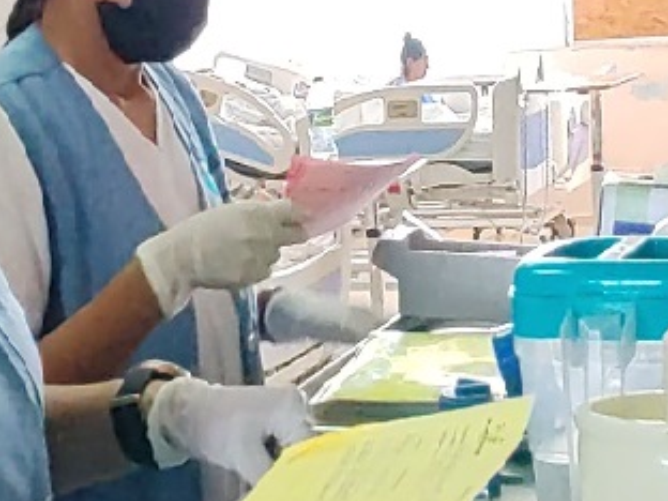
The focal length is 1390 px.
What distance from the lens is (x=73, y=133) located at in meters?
1.47

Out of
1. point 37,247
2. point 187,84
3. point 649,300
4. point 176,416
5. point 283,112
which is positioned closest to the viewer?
point 649,300

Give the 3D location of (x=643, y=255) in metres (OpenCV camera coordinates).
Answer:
(0.19, 0.00, 0.85)

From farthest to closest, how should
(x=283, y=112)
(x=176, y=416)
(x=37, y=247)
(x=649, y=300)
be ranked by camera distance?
(x=283, y=112) → (x=37, y=247) → (x=176, y=416) → (x=649, y=300)

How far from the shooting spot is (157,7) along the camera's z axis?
1.58 metres

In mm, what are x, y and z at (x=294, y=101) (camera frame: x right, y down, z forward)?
(-139, -530, 4940)

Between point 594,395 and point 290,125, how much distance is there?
3.34 meters

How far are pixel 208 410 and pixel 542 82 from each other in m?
4.94

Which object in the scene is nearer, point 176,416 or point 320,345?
point 176,416

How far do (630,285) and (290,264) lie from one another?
9.01 feet

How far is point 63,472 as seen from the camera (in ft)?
3.79

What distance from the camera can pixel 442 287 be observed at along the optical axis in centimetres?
151

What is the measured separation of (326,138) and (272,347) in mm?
2656

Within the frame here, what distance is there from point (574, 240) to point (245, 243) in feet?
1.85

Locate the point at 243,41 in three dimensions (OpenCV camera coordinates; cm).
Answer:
(-48, -112, 742)

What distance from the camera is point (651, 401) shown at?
689 millimetres

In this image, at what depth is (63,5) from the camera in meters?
1.61

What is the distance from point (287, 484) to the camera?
813mm

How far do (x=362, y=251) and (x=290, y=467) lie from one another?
11.6 feet

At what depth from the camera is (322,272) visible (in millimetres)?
3690

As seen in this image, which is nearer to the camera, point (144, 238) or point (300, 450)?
point (300, 450)

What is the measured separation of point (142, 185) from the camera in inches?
61.5

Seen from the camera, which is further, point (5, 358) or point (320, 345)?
point (320, 345)
